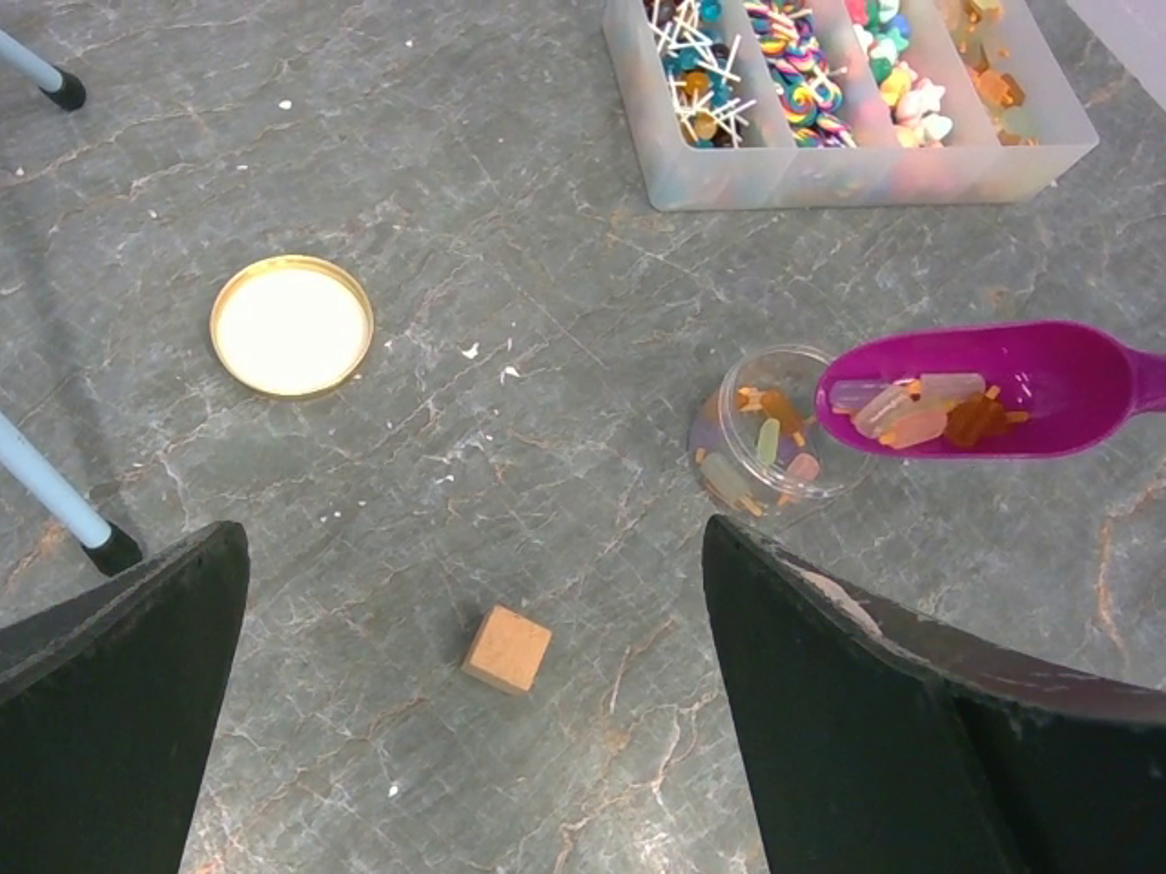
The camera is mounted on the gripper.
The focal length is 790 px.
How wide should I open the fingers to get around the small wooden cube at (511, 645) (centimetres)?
3.1
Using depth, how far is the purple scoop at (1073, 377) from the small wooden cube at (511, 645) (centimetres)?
26.6
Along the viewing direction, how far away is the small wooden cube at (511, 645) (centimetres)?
35.7
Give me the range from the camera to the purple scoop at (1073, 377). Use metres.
0.328
